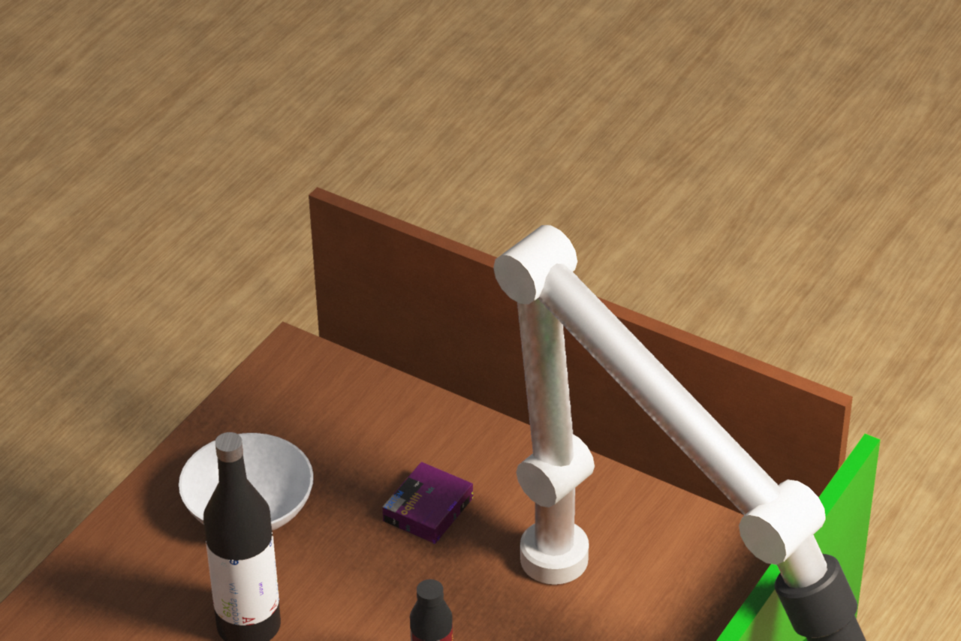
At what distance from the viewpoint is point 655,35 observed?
16.067ft

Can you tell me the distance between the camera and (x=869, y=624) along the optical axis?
377.0 centimetres

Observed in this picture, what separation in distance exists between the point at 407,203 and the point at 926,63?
3.509ft

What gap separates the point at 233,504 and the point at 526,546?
39.4cm

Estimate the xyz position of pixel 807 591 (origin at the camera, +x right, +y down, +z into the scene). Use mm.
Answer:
(343, 285, 2638)

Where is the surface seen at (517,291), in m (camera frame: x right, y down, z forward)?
(0.040, -0.031, 2.734)

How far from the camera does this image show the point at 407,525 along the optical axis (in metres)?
3.062

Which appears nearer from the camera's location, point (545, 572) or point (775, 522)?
point (775, 522)

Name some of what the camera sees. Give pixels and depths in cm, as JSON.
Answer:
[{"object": "box", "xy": [428, 502], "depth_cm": 307.0}]

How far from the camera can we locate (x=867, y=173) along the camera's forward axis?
4.572 m

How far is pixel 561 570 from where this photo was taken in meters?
2.983

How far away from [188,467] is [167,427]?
1021 mm

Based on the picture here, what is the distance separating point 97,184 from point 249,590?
1.843 m

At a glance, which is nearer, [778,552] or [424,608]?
[778,552]

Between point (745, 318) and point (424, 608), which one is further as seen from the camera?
point (745, 318)

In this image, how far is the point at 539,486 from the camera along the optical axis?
290.5cm

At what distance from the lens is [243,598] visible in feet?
9.445

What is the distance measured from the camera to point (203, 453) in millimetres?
3114
